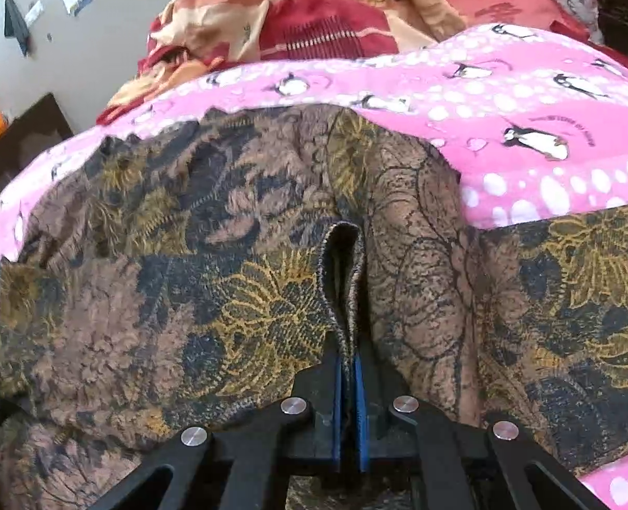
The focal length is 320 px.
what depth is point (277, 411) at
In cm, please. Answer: roughly 8 centimeters
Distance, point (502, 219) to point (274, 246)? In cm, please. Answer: roughly 13 centimeters
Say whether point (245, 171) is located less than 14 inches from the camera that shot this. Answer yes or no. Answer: yes
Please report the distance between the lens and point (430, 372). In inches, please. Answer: roughly 4 inches
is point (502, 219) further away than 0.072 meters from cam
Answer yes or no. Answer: yes
